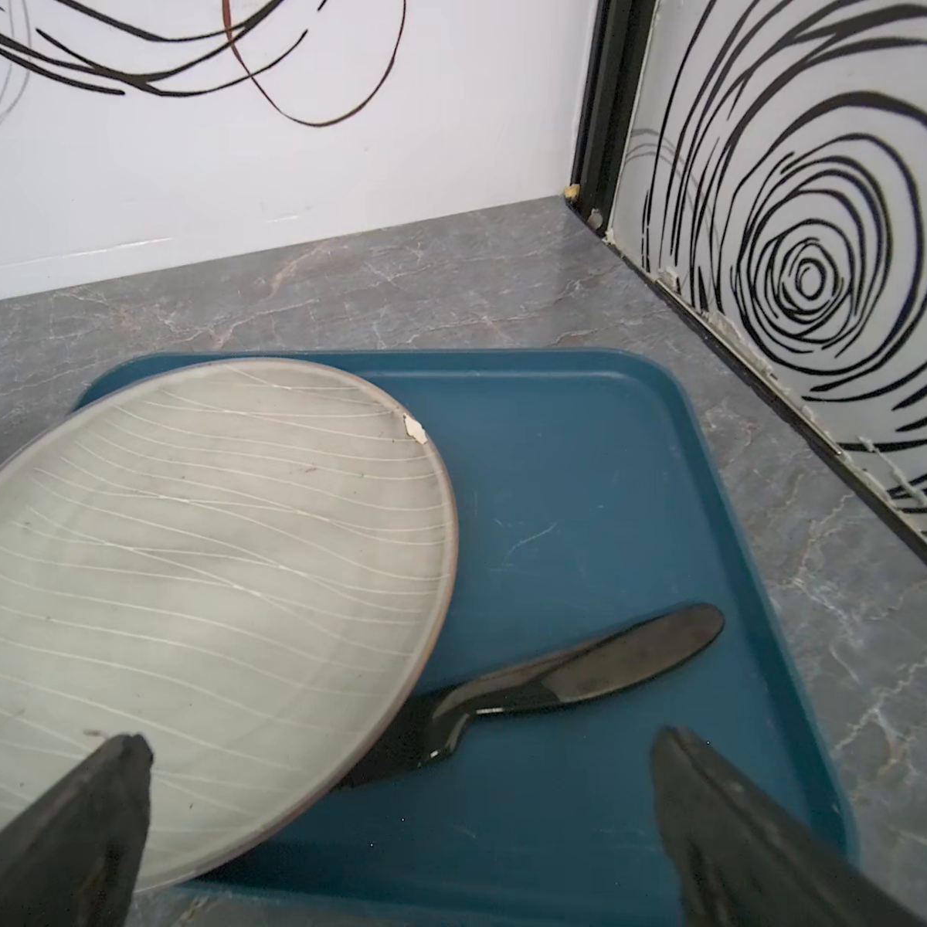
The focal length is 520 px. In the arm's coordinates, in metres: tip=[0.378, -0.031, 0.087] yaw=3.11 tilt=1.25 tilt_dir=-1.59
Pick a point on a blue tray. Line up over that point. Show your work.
Blue tray: pixel (517, 835)
Where the gripper would land: (414, 850)
Gap right in the picture ≈ 0.029 m
Gap up in the picture ≈ 0.003 m
Picture right, in the arm's axes = (cos(yaw), sin(yaw)) = (cos(3.11), sin(3.11)) = (-1.000, 0.032)
Picture up, in the arm's axes = (-sin(yaw), cos(yaw)) = (-0.032, -1.000)
Move = gap right · picture right + gap up · picture up = 0.029 · (-1.000, 0.032) + 0.003 · (-0.032, -1.000) = (-0.029, -0.002) m
Target = tip + move = (0.378, -0.031) + (-0.029, -0.002) = (0.349, -0.033) m
Length of the move = √((-0.029)² + (-0.002)²) = 0.029 m
Already lined up (within 0.02 m)? 0.029 ≥ 0.02, so no
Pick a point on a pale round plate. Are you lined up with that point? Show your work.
Pale round plate: pixel (187, 581)
Where the gripper would land: (414, 850)
Gap right in the picture ≈ -0.088 m
Gap up in the picture ≈ 0.079 m
Picture right, in the arm's axes = (cos(yaw), sin(yaw)) = (cos(3.11), sin(3.11)) = (-1.000, 0.032)
Picture up, in the arm's axes = (-sin(yaw), cos(yaw)) = (-0.032, -1.000)
Move = gap right · picture right + gap up · picture up = -0.088 · (-1.000, 0.032) + 0.079 · (-0.032, -1.000) = (0.085, -0.082) m
Target = tip + move = (0.378, -0.031) + (0.085, -0.082) = (0.463, -0.113) m
Length of the move = √(0.085² + (-0.082)²) = 0.118 m
Lined up (within 0.02 m)? 0.118 ≥ 0.02, so no
